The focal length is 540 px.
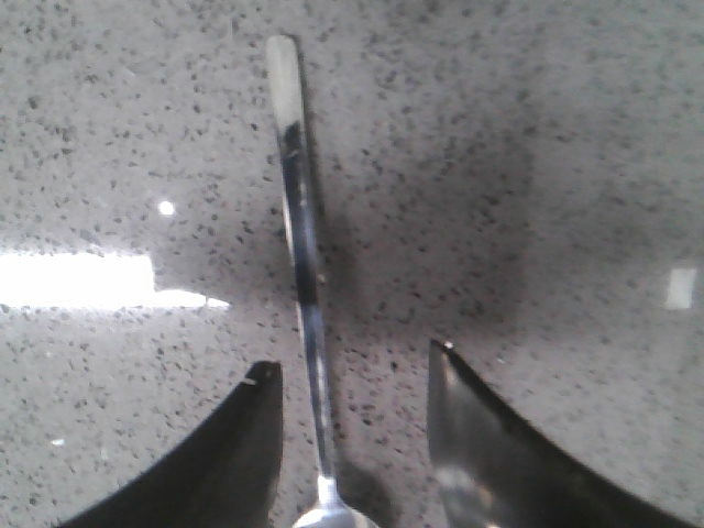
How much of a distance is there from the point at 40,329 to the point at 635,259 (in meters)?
0.185

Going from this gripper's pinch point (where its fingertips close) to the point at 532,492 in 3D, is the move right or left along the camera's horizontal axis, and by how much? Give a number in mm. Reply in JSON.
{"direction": "right", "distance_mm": 20}

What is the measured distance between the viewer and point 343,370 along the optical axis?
0.174 meters

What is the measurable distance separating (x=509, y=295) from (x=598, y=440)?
2.50 inches

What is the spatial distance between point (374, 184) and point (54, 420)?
0.400ft

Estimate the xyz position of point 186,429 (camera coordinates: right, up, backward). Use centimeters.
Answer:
(-5.1, -5.6, -17.3)

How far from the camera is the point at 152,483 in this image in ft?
0.235

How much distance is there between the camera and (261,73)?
6.04 inches

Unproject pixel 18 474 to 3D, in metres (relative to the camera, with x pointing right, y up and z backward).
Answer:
(-0.103, -0.070, -0.170)

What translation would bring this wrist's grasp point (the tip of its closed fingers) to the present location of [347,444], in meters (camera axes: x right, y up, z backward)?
(-0.003, -0.032, -0.063)

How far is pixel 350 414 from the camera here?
0.178 meters

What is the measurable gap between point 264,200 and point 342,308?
4.1 centimetres

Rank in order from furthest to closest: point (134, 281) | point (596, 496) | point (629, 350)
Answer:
point (629, 350) > point (134, 281) > point (596, 496)

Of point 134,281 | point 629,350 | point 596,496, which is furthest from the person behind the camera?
point 629,350

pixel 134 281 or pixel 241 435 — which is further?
pixel 134 281

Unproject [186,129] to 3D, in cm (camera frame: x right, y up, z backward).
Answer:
(-4.6, 3.5, -15.4)

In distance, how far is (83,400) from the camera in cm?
16.7

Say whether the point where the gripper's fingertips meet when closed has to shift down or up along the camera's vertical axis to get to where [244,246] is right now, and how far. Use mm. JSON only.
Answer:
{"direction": "up", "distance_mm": 33}

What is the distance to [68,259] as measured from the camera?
158 mm

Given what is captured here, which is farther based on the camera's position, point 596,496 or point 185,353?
point 185,353

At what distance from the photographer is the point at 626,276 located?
0.178 metres

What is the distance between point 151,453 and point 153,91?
0.111 metres

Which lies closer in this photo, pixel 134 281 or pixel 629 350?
pixel 134 281

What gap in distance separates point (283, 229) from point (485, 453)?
0.100 meters

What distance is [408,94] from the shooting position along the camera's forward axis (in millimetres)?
159

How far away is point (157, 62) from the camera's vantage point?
0.492 feet

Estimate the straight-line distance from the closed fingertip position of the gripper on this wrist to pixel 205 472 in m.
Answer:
0.048
